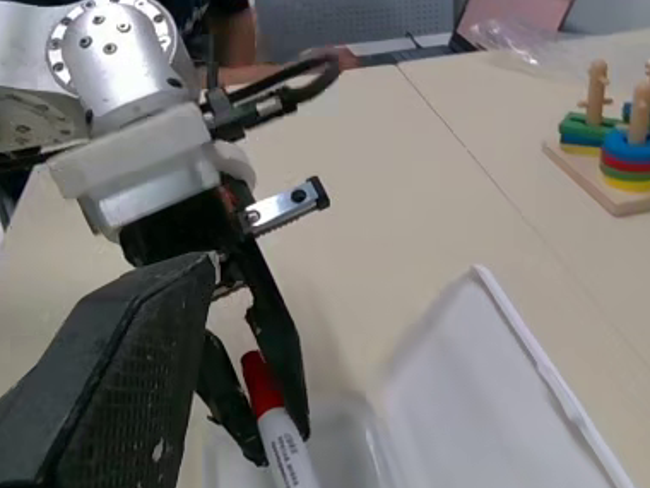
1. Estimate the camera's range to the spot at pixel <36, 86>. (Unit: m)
~0.286 m
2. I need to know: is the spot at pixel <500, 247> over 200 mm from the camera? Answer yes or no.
Yes
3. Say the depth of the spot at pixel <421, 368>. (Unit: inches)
~13.1 in
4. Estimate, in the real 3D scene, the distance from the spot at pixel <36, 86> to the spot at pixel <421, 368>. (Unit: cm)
~21.5 cm
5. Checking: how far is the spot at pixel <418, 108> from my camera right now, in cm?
~70.7 cm
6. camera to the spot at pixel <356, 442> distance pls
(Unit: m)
~0.340 m
